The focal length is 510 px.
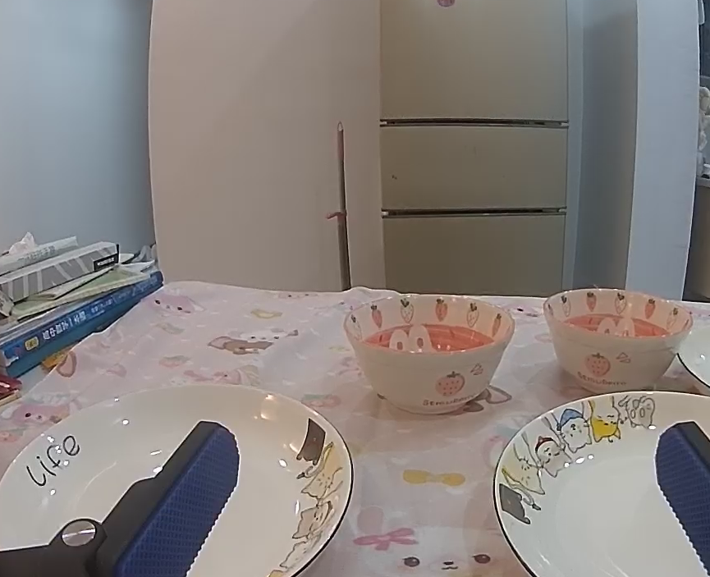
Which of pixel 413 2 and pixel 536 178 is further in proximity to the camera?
pixel 536 178

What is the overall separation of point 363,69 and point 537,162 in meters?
0.76

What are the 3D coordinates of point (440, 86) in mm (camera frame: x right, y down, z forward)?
(211, -532, 1240)

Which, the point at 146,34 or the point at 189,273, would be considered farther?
the point at 146,34

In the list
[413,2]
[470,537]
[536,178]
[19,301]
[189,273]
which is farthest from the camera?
[189,273]

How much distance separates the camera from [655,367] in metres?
0.31

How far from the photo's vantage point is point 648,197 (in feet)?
4.41

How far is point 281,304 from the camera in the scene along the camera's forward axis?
59.8cm

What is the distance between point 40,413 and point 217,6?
176.7 centimetres

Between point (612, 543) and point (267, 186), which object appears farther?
point (267, 186)

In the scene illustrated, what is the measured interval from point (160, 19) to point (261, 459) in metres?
1.94

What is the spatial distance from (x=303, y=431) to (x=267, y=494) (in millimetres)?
44

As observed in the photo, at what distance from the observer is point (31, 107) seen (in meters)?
2.45

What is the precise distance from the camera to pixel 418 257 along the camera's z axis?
4.513ft

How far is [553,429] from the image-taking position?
0.27 m

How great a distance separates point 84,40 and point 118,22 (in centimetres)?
46.5

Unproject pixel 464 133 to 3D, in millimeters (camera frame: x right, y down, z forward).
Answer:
(281, -412, 1270)

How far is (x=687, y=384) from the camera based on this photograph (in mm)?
340

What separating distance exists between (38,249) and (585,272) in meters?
1.75

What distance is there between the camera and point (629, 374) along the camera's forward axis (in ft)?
1.03

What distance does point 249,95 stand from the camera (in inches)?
68.52

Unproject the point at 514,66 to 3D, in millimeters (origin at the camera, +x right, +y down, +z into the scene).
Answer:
(408, -597, 1207)

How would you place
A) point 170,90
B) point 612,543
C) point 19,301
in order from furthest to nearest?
point 170,90
point 19,301
point 612,543
